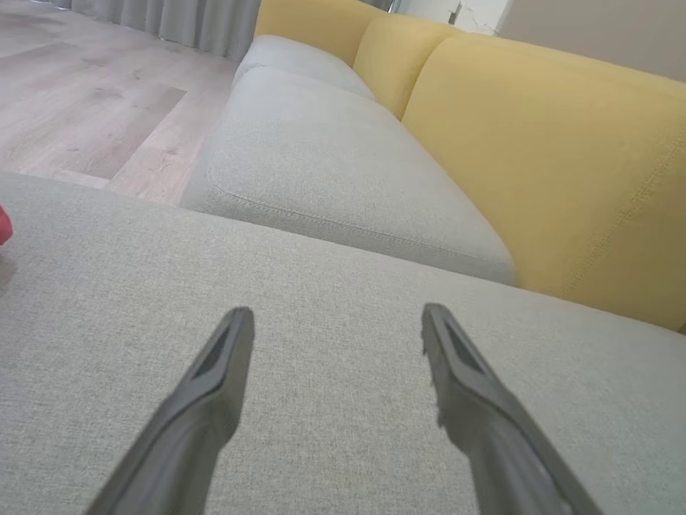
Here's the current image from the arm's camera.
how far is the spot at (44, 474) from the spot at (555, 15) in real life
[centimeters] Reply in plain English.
Measured in 3D, the distance from the spot at (555, 15) to the spot at (44, 474) is 173.9 cm.
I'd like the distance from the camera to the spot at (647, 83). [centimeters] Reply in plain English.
From where the picture was taken, the spot at (647, 83) is about 69.3 cm away.
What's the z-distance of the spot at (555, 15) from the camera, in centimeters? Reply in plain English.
In camera coordinates, the spot at (555, 15) has a depth of 141.7 cm.
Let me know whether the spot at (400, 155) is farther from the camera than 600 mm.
Yes
